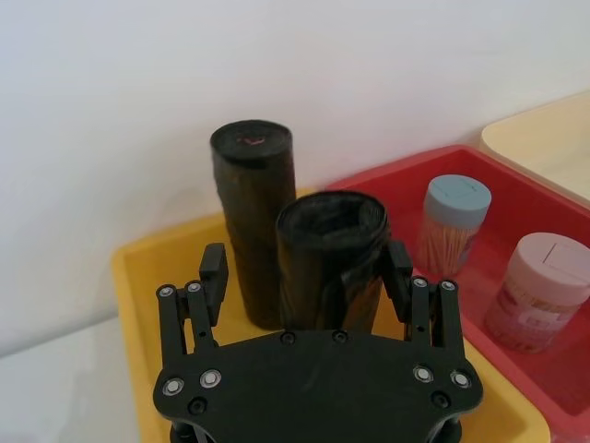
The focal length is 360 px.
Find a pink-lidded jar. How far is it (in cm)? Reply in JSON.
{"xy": [546, 286], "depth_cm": 22.6}
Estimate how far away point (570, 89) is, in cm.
45.6
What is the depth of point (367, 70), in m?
0.310
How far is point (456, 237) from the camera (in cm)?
29.5
